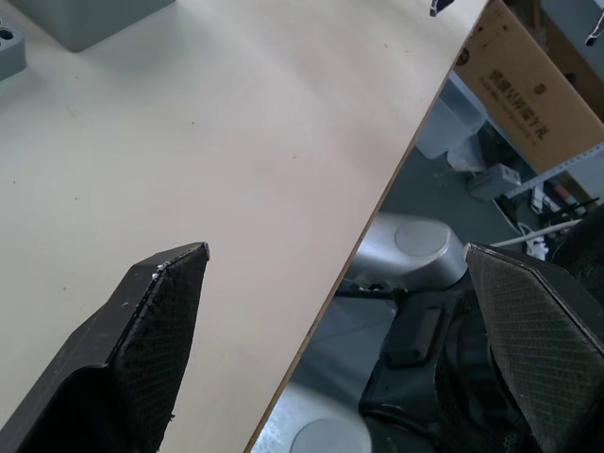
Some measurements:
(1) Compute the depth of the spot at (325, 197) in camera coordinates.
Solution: 201 millimetres
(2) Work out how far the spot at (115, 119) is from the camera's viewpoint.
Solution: 159 millimetres
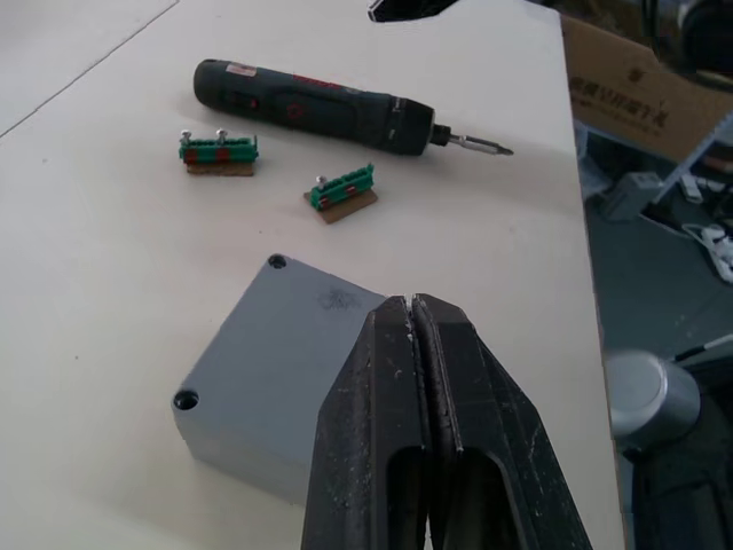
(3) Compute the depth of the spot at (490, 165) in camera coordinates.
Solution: 357 millimetres
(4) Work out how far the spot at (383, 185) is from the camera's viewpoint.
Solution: 316 millimetres
